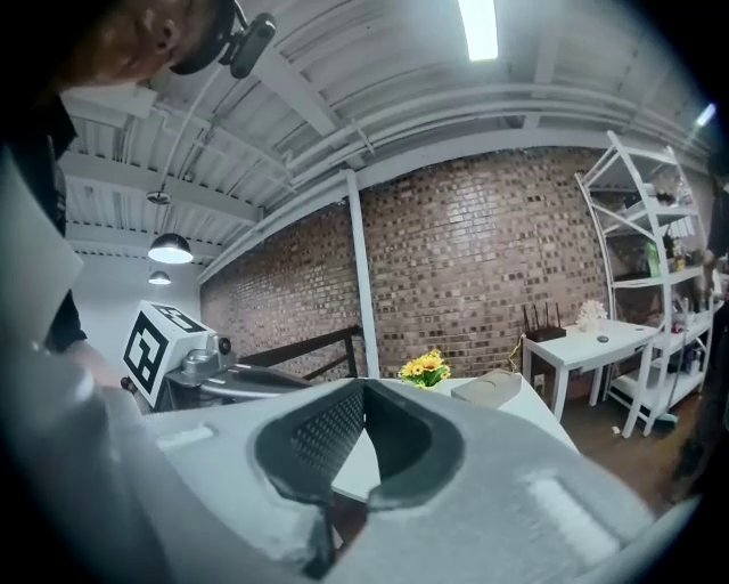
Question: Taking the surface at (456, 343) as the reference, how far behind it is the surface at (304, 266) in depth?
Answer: Roughly 2.3 feet farther from the camera.

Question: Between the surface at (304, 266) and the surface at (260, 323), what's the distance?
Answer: Straight line: 4.0 feet.

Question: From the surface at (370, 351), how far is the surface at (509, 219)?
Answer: It comes to 5.2 feet.

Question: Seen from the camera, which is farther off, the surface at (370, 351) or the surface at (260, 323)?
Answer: The surface at (260, 323) is deeper.

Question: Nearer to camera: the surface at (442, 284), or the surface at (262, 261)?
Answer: The surface at (442, 284) is closer to the camera.

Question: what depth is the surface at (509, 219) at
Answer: Roughly 3.5 feet.

